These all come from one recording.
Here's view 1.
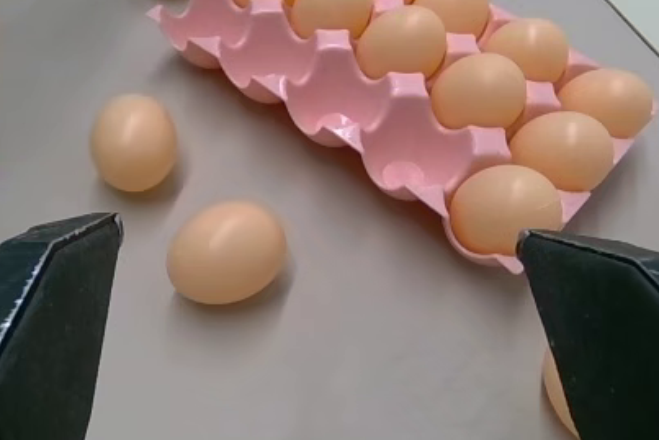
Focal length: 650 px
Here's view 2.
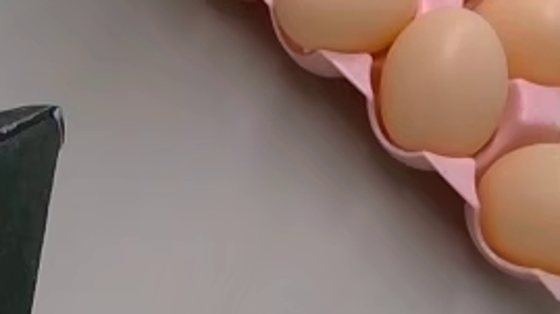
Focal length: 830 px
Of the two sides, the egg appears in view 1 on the left.
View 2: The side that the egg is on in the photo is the right.
